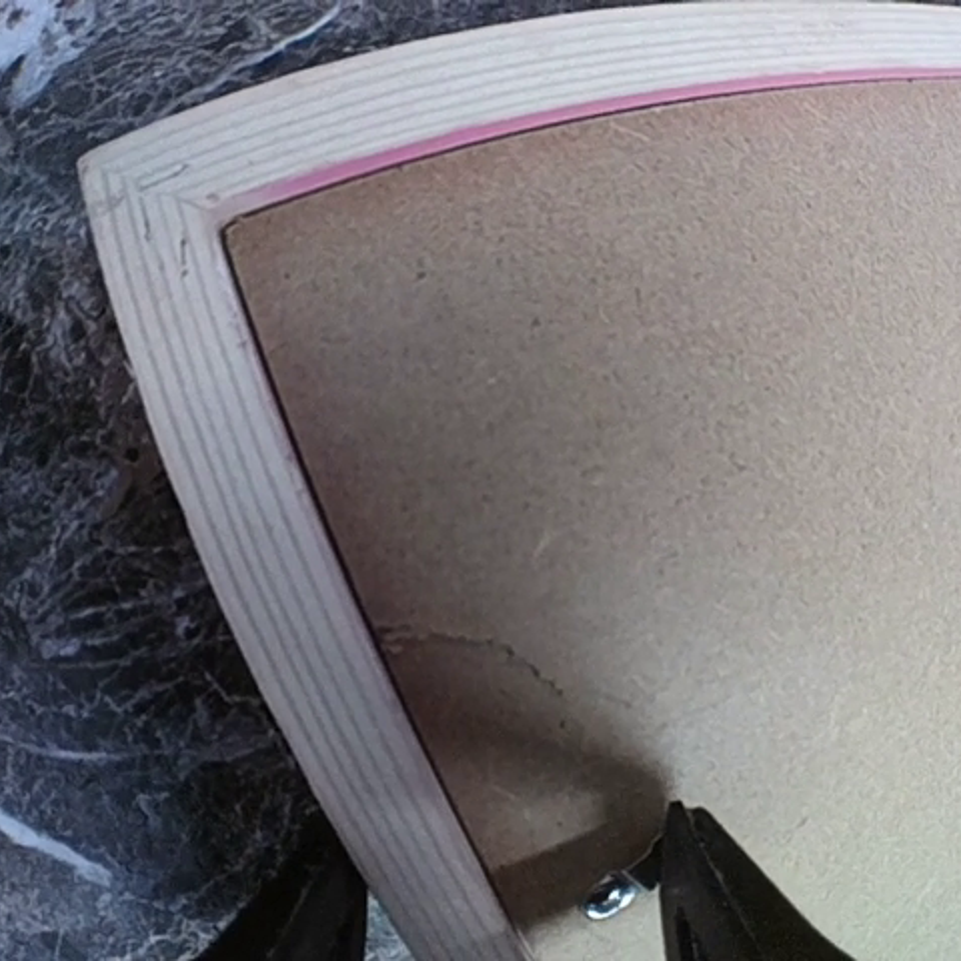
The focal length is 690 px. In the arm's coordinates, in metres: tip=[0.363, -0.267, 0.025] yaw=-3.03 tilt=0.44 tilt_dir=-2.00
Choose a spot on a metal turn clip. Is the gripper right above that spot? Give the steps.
Metal turn clip: at (609, 899)
Going straight down, the gripper lands at: (502, 824)
Gap right in the image ~ 0.018 m
Gap up in the image ~ -0.020 m
Image right, in the arm's axes = (cos(yaw), sin(yaw)) = (cos(-3.03), sin(-3.03)) = (-0.994, -0.111)
Image up, in the arm's axes = (-sin(yaw), cos(yaw)) = (0.111, -0.994)
Move = gap right * image right + gap up * image up = 0.018 * (-0.994, -0.111) + (-0.020) * (0.111, -0.994) = (-0.020, 0.018) m
New position = tip + move = (0.363, -0.267) + (-0.020, 0.018) = (0.343, -0.249) m
Length of the move = sqrt((-0.020)**2 + 0.018**2) = 0.027 m
Lined up (within 0.02 m)? 0.027 >= 0.02, so no
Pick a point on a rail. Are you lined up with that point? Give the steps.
Rail: at (255, 521)
Going straight down, the gripper lands at: (502, 824)
Gap right in the image ~ -0.033 m
Gap up in the image ~ 0.050 m
Image right, in the arm's axes = (cos(yaw), sin(yaw)) = (cos(-3.03), sin(-3.03)) = (-0.994, -0.111)
Image up, in the arm's axes = (-sin(yaw), cos(yaw)) = (0.111, -0.994)
Move = gap right * image right + gap up * image up = -0.033 * (-0.994, -0.111) + 0.050 * (0.111, -0.994) = (0.038, -0.046) m
New position = tip + move = (0.363, -0.267) + (0.038, -0.046) = (0.401, -0.313) m
Length of the move = sqrt(0.038**2 + (-0.046)**2) = 0.060 m
Lined up (within 0.02 m)? 0.060 >= 0.02, so no
